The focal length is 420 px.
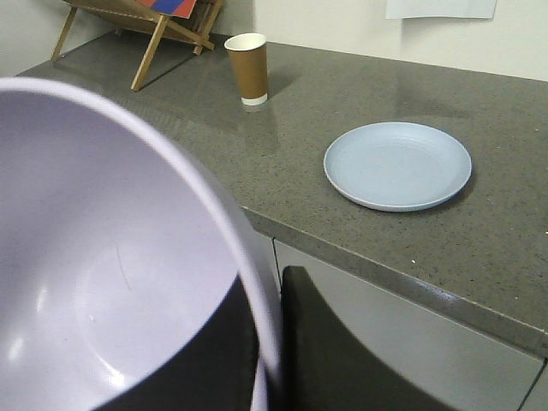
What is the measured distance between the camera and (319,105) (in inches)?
35.46

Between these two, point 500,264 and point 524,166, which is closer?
point 500,264

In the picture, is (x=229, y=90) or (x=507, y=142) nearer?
(x=507, y=142)

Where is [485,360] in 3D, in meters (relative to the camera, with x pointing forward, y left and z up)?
(0.556, -0.275, -0.221)

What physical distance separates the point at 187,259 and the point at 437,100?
2.688 ft

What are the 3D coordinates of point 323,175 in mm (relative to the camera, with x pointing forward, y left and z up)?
(720, -84, 28)

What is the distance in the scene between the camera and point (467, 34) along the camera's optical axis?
0.902 m

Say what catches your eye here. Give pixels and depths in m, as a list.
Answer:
- bowl [104, 258]: 0.158 m
- plate [398, 165]: 0.699 m
- cup [249, 69]: 0.879 m

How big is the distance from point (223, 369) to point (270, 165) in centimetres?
69.4

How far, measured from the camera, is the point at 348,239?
0.599 metres

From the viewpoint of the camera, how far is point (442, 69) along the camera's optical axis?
0.955 m

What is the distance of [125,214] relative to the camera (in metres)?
0.153

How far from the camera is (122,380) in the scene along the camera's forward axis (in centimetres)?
15.4

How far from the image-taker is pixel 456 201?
0.628 metres

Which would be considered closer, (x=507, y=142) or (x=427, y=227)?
(x=427, y=227)

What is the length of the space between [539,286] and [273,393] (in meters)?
0.526

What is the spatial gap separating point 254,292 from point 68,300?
102 mm

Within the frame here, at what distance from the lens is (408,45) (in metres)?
0.990
